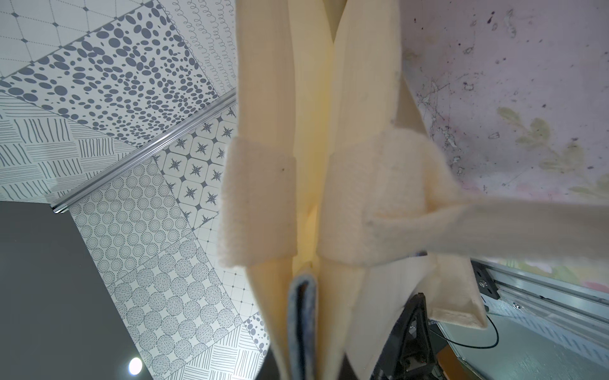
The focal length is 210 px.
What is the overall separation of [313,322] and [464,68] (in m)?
0.305

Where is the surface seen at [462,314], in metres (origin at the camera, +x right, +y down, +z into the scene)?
(0.217, 0.163, 0.288)

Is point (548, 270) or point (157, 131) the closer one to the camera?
point (548, 270)

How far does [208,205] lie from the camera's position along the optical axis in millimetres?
784

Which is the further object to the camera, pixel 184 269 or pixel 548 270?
pixel 184 269

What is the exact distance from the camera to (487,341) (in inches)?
20.95

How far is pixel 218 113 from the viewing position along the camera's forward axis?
822 mm

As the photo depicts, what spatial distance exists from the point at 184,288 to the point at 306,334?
2.805 feet

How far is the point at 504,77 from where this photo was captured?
215 mm

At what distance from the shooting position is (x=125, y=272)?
0.748 m

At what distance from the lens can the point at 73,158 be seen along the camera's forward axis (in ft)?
2.094

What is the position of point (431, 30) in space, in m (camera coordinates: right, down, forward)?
(0.155, -0.173, 0.253)

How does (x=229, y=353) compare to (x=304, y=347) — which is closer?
(x=304, y=347)

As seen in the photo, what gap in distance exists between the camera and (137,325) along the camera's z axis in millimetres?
731

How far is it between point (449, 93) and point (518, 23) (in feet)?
0.306

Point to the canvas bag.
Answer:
(263,99)

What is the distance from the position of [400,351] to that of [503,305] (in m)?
0.352

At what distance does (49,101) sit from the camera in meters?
0.467
